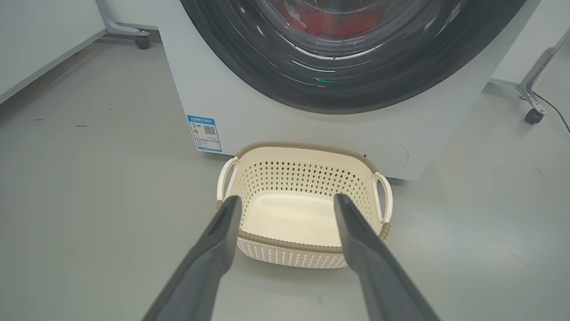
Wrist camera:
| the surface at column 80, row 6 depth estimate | 86 centimetres |
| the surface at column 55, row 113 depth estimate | 74 centimetres |
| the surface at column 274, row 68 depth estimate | 38 centimetres |
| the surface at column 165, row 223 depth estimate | 50 centimetres |
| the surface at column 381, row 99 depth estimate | 38 centimetres |
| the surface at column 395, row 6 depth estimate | 35 centimetres |
